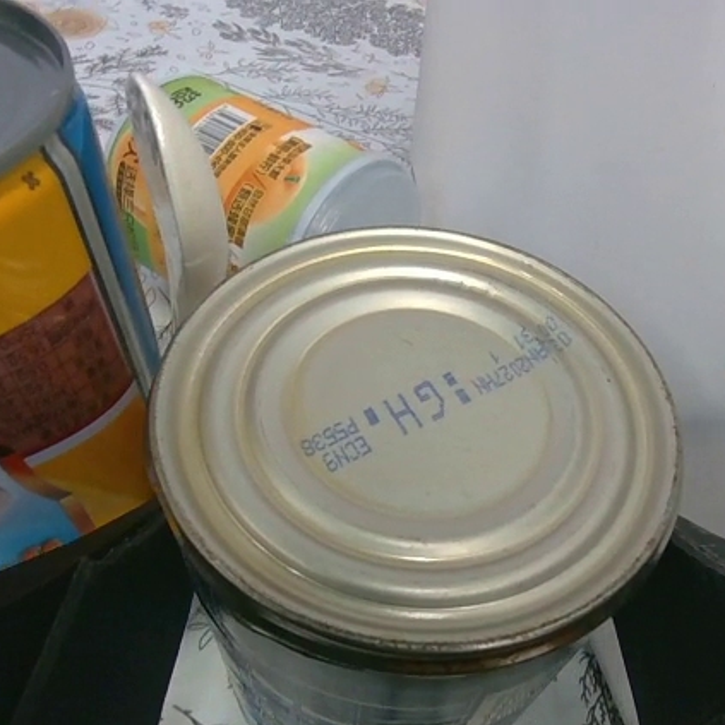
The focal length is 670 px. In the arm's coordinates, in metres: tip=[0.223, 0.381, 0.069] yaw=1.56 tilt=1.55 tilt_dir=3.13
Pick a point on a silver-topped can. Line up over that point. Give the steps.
Silver-topped can: at (415, 444)
Going straight down, the gripper lands at: (400, 501)
Error right in the picture ~ -0.001 m
Error up in the picture ~ -0.021 m, after correcting for the viewing angle (in raw pixels, the point is above the landing spot)
Picture right, in the arm's axes = (cos(yaw), sin(yaw)) = (cos(1.56), sin(1.56)) = (0.011, 1.000)
Picture up, in the arm's axes = (-sin(yaw), cos(yaw)) = (-1.000, 0.011)
Move = error right * picture right + error up * picture up = -0.001 * (0.011, 1.000) + (-0.021) * (-1.000, 0.011) = (0.021, -0.001) m
Goal = tip + move = (0.223, 0.381) + (0.021, -0.001) = (0.244, 0.380) m
Distance to move = sqrt(0.021**2 + (-0.001)**2) = 0.021 m
Lined up already (within 0.02 m)? 0.021 >= 0.02, so no
